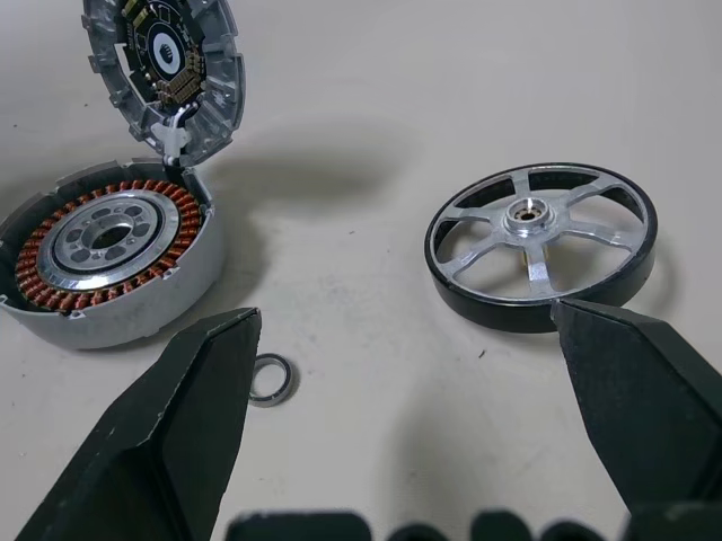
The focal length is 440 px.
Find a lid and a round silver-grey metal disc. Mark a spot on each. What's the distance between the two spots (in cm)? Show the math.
Lid: at (174, 85), depth ≈ 18.7 cm
Round silver-grey metal disc: at (114, 236), depth ≈ 19.5 cm
Offset across the image ≈ 7.1 cm
Depth offset = 19.5 - 18.7 = 0.8 cm
Total distance = √(offset across the image² + depth offset²) = √(7.1² + 0.8²) = 7.1 cm
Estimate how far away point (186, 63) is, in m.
0.18
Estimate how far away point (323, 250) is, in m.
0.20
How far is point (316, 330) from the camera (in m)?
0.18
